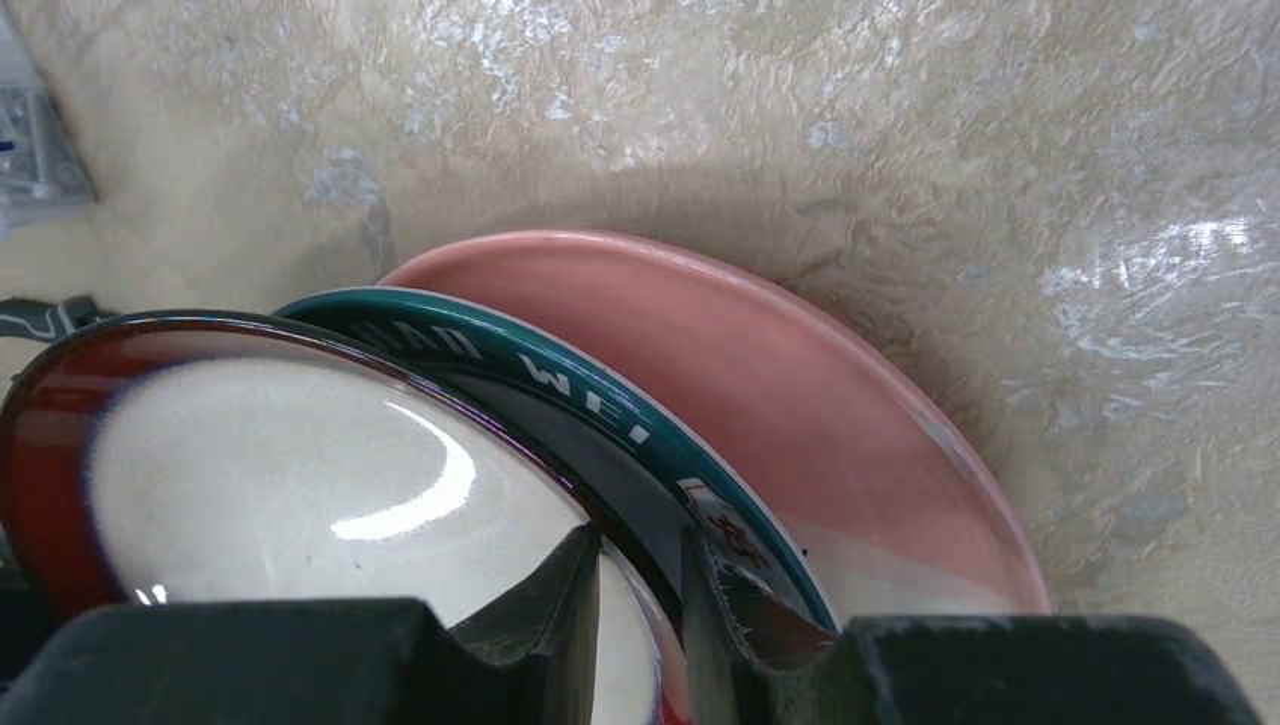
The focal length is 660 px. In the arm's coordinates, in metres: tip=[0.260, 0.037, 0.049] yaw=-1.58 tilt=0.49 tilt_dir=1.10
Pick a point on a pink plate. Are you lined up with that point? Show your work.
Pink plate: at (855, 459)
Where the gripper would land: (640, 532)
Error right in the image ≈ 0.039 m
Error up in the image ≈ 0.006 m
Image right, in the arm's axes = (cos(yaw), sin(yaw)) = (cos(-1.58), sin(-1.58)) = (-0.009, -1.000)
Image up, in the arm's axes = (-sin(yaw), cos(yaw)) = (1.000, -0.009)
Move = error right × image right + error up × image up = 0.039 × (-0.009, -1.000) + 0.006 × (1.000, -0.009) = (0.006, -0.039) m
Target = tip + move = (0.260, 0.037) + (0.006, -0.039) = (0.266, -0.002) m
Length of the move = √(0.006² + (-0.039)²) = 0.039 m
Lined up (within 0.02 m)? 0.039 ≥ 0.02, so no
